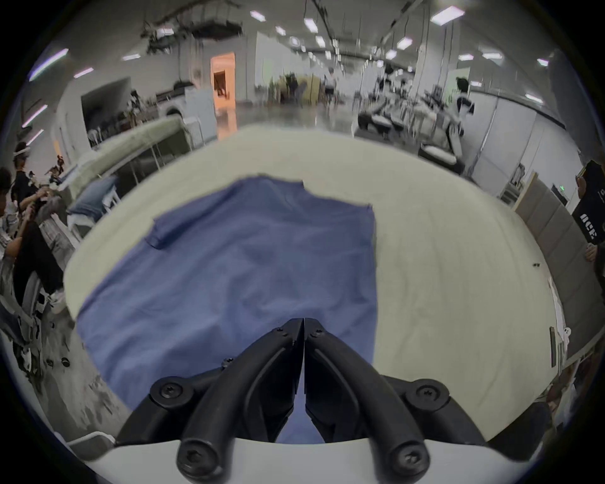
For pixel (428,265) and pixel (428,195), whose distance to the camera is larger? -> pixel (428,195)
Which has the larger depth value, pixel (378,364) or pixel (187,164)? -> pixel (187,164)
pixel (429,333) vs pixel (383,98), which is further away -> pixel (383,98)
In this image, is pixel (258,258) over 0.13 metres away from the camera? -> yes
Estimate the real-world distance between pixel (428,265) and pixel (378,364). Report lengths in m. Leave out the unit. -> 0.192
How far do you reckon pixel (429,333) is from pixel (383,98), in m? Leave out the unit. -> 3.987
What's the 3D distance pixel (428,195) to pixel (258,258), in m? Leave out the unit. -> 0.509
